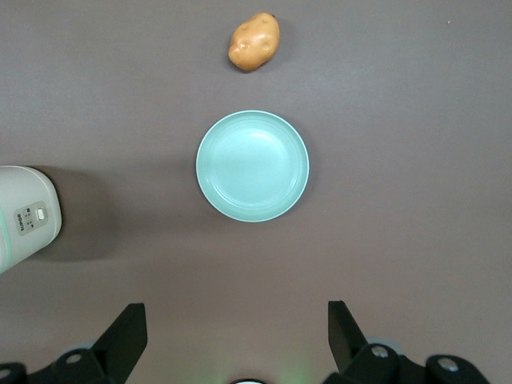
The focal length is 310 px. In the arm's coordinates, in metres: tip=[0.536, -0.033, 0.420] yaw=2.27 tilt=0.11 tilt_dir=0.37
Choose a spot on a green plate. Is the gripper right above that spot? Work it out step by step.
Green plate: pixel (251, 166)
Where the gripper would land: (263, 168)
Error right in the image ≈ -0.021 m
Error up in the image ≈ 0.005 m
Image right, in the arm's axes = (cos(yaw), sin(yaw)) = (cos(2.27), sin(2.27)) = (-0.644, 0.765)
Image up, in the arm's axes = (-sin(yaw), cos(yaw)) = (-0.765, -0.644)
Move = error right * image right + error up * image up = -0.021 * (-0.644, 0.765) + 0.005 * (-0.765, -0.644) = (0.010, -0.019) m
New position = tip + move = (0.536, -0.033) + (0.010, -0.019) = (0.546, -0.052) m
Distance to move = sqrt(0.010^2 + (-0.019)^2) = 0.021 m
Lined up (within 0.02 m)? 0.021 >= 0.02, so no
